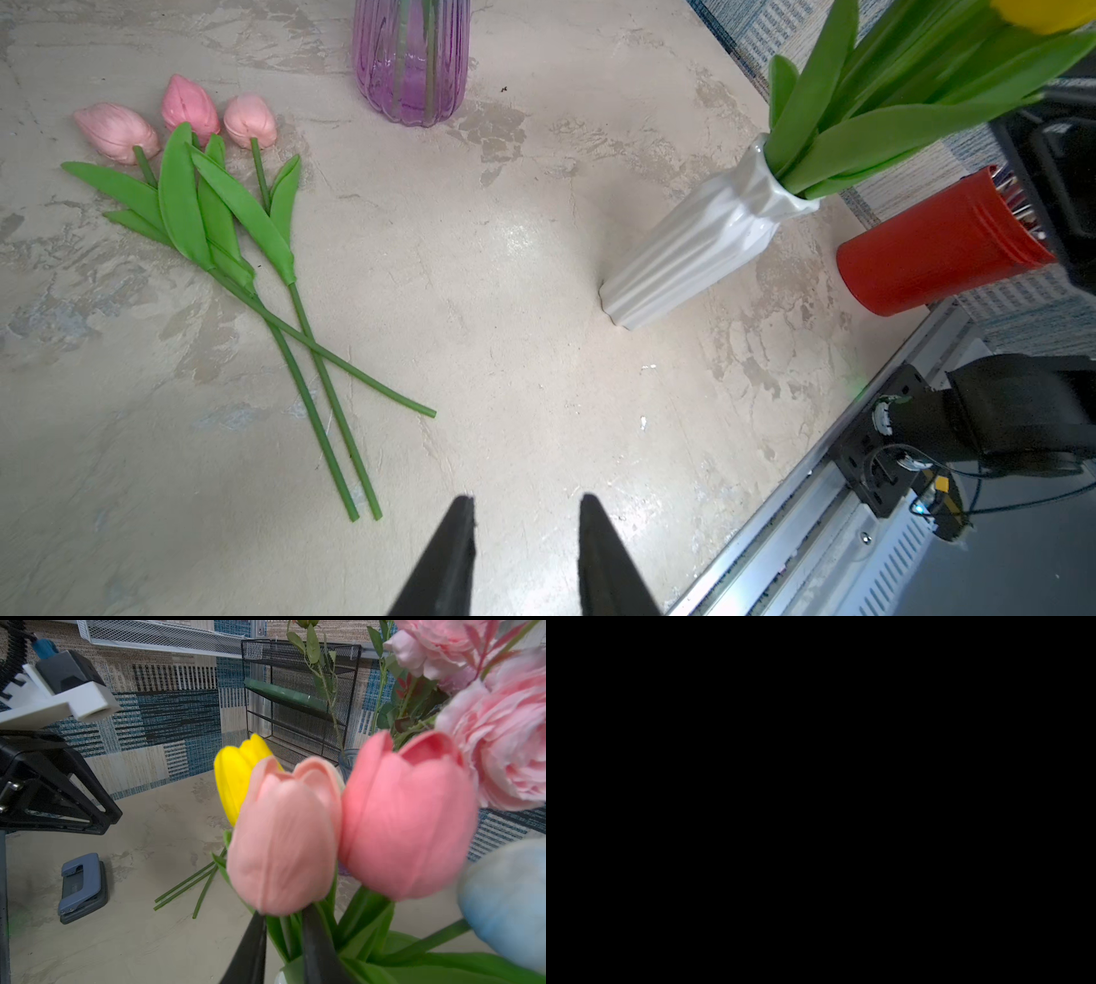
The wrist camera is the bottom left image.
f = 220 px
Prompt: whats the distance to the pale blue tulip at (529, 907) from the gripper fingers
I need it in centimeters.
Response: around 8.2 cm

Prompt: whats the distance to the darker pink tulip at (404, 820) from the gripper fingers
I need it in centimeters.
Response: around 6.8 cm

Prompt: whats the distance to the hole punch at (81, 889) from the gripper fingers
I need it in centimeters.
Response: around 44.2 cm

